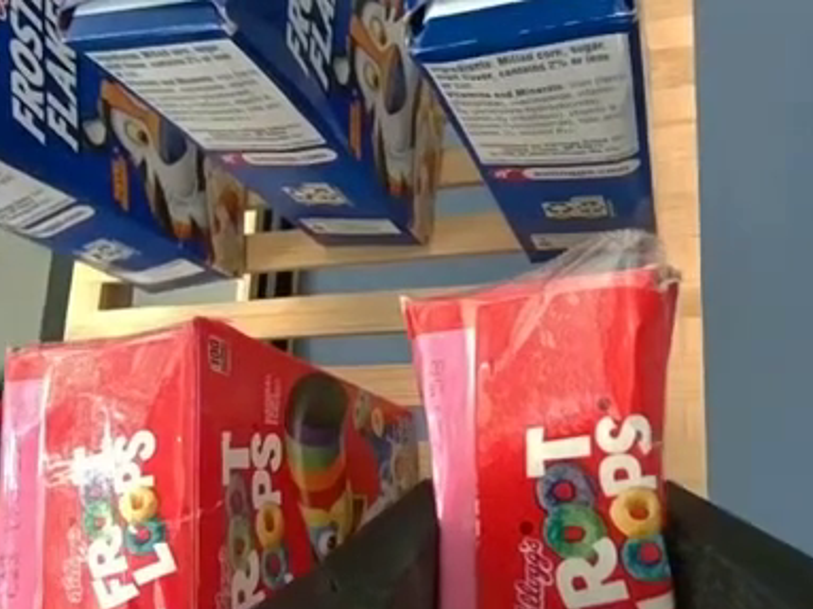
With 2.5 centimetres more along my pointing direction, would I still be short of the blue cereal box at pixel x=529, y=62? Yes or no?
Yes
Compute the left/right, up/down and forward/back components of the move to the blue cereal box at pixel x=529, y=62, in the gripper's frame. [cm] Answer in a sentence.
It's 0.2 centimetres to the left, 6.9 centimetres up and 4.2 centimetres forward.
